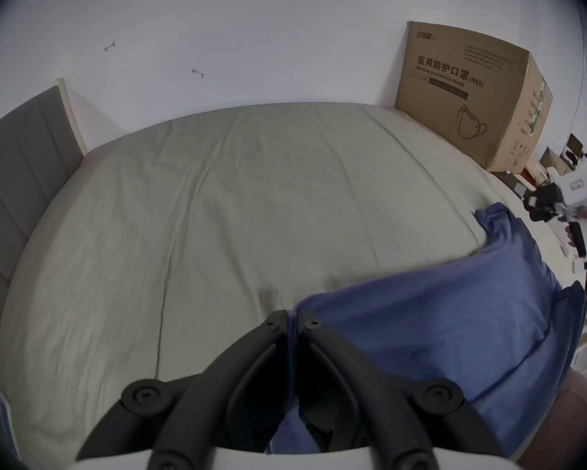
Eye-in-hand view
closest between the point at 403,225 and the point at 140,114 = The point at 403,225.
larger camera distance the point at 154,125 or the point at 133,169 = The point at 154,125.
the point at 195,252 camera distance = 24.9 cm.
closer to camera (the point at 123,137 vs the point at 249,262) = The point at 249,262.
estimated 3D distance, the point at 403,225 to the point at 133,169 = 59.3 cm.
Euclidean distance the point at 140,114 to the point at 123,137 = 11.3 cm.
